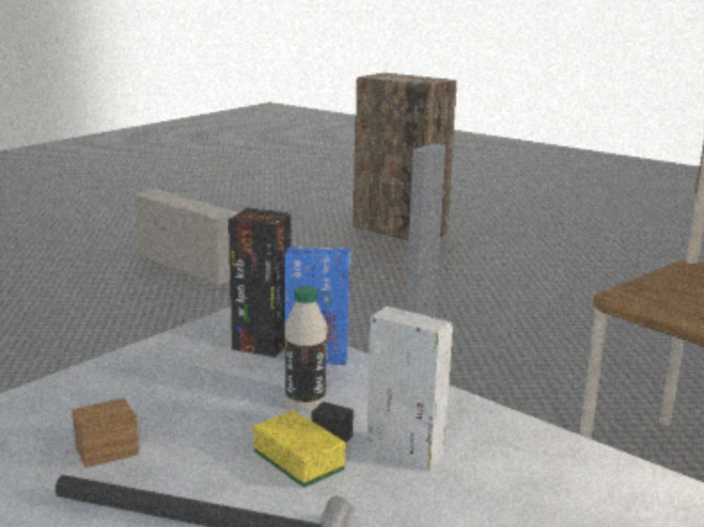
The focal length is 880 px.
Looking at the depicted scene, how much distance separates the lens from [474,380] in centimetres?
267.7

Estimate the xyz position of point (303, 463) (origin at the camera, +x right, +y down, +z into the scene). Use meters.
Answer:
(-0.055, 0.226, 0.988)

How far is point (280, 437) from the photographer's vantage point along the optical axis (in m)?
1.029

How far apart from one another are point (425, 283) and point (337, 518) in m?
1.719

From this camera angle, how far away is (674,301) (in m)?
2.067

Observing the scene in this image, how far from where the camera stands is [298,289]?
1.134 metres

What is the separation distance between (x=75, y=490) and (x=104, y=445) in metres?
0.087

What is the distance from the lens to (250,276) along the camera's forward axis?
128.2cm

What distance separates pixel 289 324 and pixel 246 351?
0.214m

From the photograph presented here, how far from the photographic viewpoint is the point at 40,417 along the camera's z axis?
1.120 metres

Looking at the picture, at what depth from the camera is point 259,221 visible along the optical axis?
1.253m

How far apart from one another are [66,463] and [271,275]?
403 millimetres

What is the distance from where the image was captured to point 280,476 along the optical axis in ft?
3.344

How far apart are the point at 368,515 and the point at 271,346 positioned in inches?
15.94

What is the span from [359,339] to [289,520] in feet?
6.656

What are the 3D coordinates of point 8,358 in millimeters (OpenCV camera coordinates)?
(-1096, 306, 2700)

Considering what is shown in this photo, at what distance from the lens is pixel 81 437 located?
1.009 meters

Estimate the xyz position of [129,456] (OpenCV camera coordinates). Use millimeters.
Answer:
(-270, 235, 1041)
